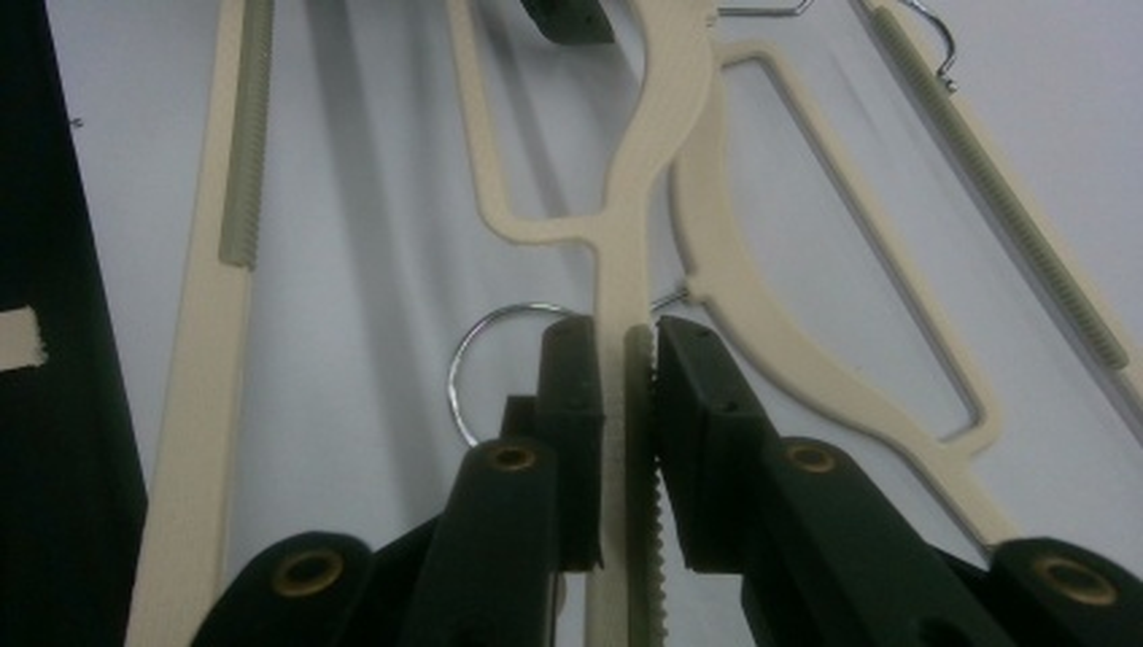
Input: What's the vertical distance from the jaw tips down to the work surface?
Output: 52 mm.
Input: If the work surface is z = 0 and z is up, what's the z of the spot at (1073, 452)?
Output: 0 mm.
